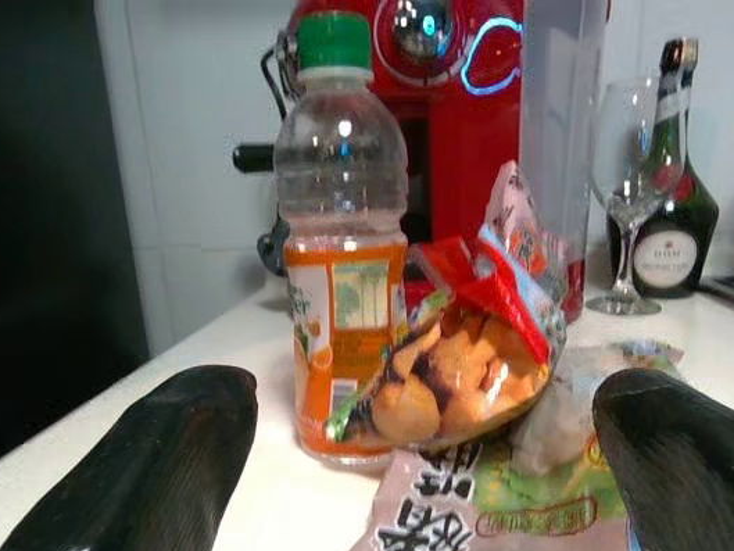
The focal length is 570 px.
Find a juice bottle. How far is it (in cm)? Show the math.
Pixel: (340, 149)
Opposite edges: (285, 241), (403, 236)
Size in the image = √((403 - 285)² + (241 - 236)²) = 118 px
Physical size ≈ 4.8 cm
Distance = focal length × physical size / size in the image = 570 × 4.8 / 118 = 23.2 cm
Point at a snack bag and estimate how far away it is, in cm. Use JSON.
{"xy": [472, 364], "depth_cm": 19.4}
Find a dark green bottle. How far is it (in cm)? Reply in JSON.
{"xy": [673, 242], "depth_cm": 51.3}
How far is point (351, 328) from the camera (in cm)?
22.9
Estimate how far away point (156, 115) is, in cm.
64.8
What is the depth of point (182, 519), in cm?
7.2
